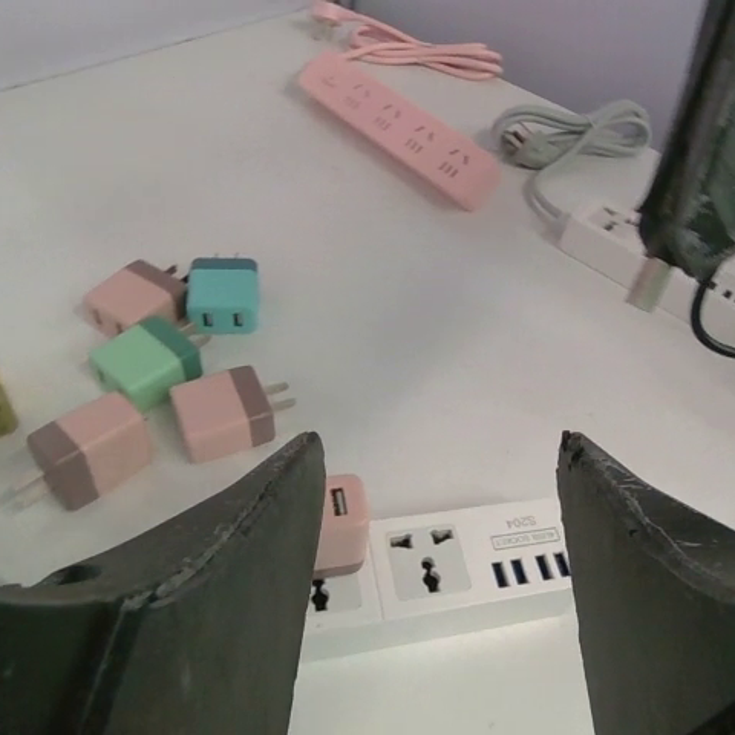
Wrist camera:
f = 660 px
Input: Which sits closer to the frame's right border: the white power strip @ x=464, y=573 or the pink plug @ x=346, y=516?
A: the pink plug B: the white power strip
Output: B
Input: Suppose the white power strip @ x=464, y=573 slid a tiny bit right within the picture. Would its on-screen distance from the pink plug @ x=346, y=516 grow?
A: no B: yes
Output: B
